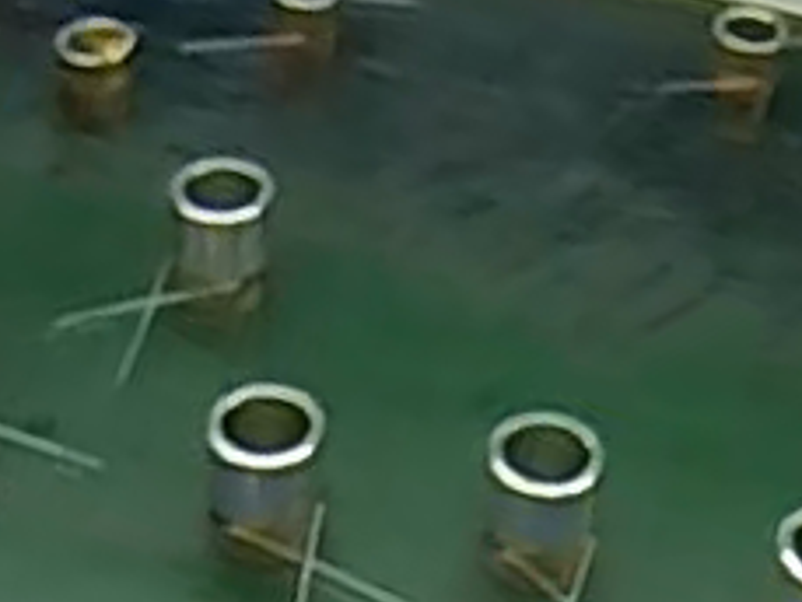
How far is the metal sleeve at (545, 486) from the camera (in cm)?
41.5
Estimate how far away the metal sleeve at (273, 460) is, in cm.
41.1
